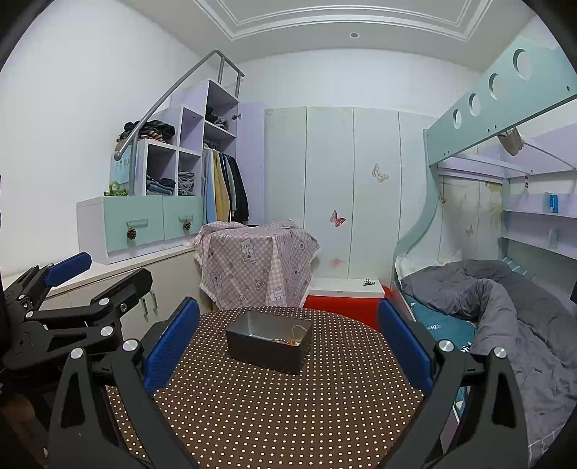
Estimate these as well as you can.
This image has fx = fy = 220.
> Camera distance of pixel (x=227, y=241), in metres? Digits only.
1.196
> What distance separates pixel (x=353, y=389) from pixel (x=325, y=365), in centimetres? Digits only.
7.9
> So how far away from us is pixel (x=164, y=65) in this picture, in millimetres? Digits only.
1168
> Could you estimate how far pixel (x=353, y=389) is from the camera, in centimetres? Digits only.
28.5
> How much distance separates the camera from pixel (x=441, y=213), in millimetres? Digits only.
1504
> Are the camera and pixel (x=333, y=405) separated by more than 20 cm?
Yes.
